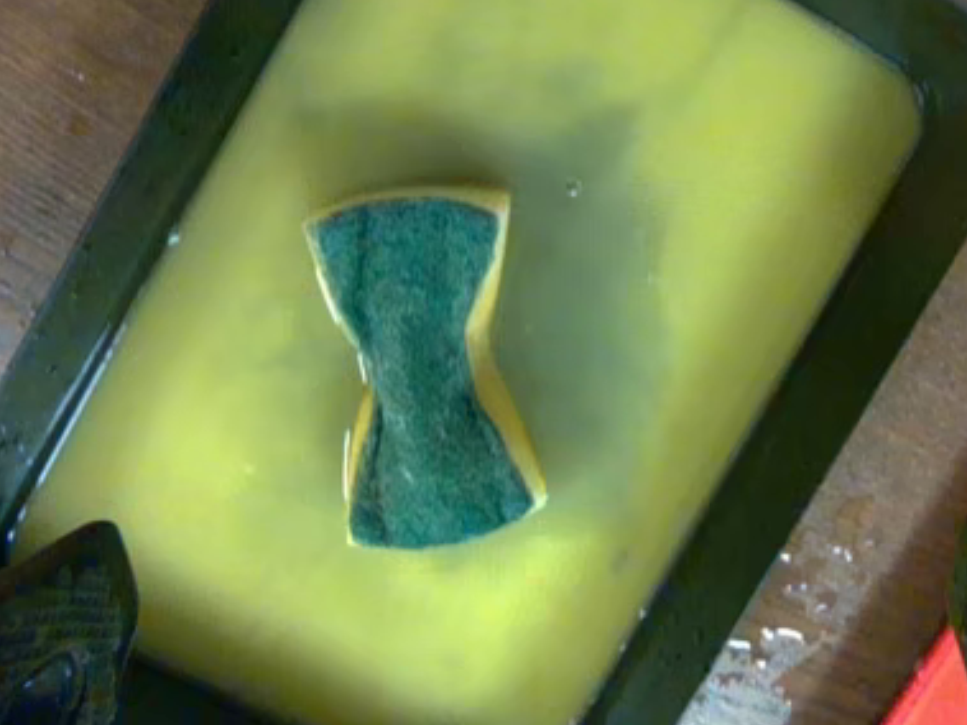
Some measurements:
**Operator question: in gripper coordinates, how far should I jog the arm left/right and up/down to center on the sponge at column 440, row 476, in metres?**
left 0.028 metres, down 0.070 metres

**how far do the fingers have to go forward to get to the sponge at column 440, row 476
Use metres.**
0.098 metres

